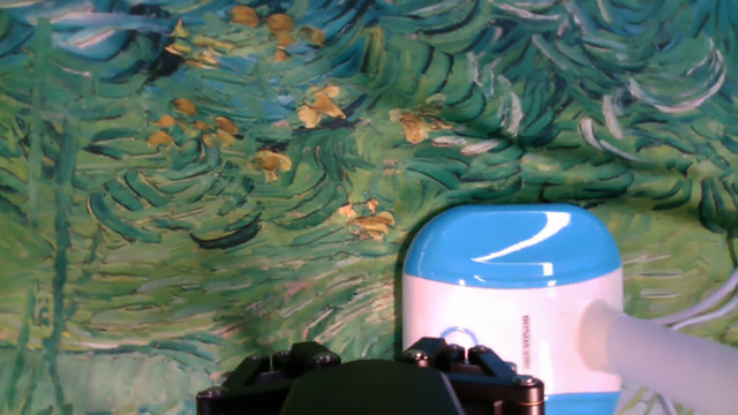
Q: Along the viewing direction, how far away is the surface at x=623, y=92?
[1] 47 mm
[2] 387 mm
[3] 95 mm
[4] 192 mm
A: 2
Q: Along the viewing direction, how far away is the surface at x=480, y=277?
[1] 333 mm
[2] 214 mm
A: 1
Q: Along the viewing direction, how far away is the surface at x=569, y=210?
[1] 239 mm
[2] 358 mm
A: 2
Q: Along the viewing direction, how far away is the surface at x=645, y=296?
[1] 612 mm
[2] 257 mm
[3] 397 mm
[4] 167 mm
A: 3
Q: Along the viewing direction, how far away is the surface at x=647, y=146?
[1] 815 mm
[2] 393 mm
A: 2
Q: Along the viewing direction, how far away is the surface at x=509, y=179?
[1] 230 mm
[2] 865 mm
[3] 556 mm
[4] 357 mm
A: 4
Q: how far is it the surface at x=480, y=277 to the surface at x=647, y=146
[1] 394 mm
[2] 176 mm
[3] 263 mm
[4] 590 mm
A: 2
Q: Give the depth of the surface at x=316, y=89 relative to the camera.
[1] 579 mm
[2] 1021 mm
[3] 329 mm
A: 3
